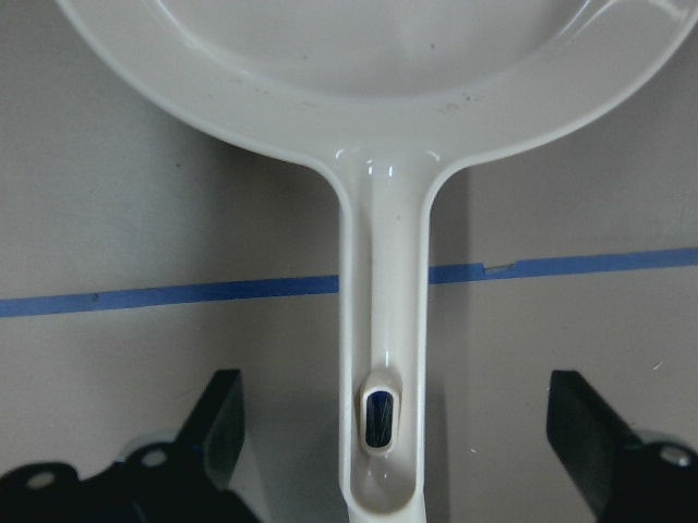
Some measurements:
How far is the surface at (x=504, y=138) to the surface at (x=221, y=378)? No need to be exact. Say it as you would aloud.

twelve centimetres

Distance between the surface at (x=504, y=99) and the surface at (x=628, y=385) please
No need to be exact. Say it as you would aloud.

nineteen centimetres

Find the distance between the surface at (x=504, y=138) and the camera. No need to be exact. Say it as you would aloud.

seventeen centimetres

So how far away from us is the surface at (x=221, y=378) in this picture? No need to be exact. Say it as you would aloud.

fourteen centimetres

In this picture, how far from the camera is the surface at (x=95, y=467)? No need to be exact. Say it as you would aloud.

thirty centimetres

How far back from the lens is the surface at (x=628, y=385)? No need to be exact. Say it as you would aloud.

twenty-nine centimetres

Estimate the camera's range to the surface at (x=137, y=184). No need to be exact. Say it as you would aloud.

twenty-three centimetres

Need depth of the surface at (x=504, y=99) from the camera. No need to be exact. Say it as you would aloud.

twenty centimetres

